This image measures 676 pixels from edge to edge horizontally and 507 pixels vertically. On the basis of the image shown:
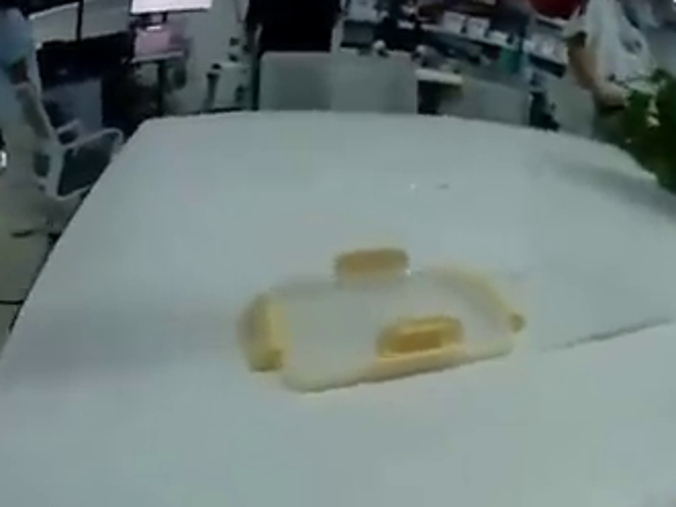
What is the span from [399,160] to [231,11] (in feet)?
14.385

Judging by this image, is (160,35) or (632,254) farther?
(160,35)

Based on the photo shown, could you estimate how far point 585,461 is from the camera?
0.667ft

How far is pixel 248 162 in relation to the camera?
0.657m

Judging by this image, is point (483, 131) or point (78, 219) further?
point (483, 131)

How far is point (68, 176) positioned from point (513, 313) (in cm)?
199.1

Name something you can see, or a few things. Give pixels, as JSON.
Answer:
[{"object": "clear container", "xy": [382, 324]}]

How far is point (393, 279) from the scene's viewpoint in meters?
0.353

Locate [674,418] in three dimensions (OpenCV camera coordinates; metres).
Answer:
(0.241, 0.113, 0.226)

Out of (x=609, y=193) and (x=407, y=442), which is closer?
(x=407, y=442)

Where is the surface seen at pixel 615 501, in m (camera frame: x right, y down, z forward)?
(0.151, 0.136, 0.174)

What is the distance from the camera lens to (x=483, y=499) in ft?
0.611

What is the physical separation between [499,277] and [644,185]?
30.65 inches

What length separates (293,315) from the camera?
0.316 m

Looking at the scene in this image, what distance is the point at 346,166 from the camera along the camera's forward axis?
0.658 meters

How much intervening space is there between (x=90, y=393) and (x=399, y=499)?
0.205m

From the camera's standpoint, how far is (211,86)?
9.384 ft

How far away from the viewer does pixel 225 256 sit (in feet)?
1.299
